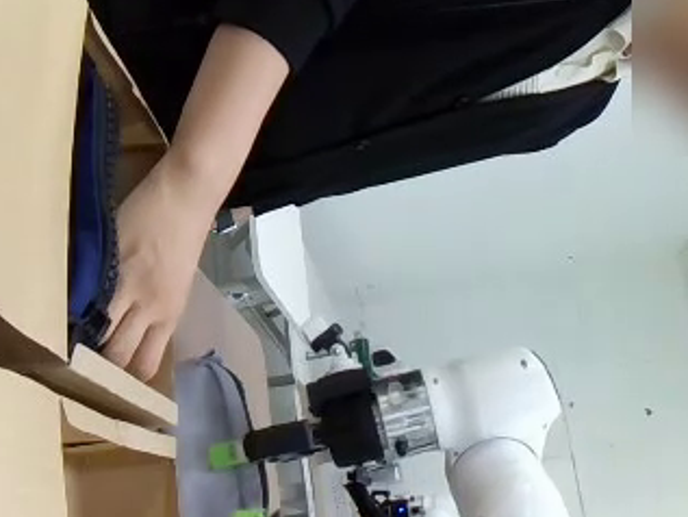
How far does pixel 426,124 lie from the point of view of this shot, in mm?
approximately 827mm

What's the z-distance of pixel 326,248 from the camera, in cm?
approximately 382.4cm

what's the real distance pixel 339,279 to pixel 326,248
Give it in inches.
approximately 10.1in

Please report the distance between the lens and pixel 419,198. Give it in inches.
approximately 140.5in

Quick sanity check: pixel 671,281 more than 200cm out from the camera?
yes

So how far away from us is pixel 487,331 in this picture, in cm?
approximately 396.0cm

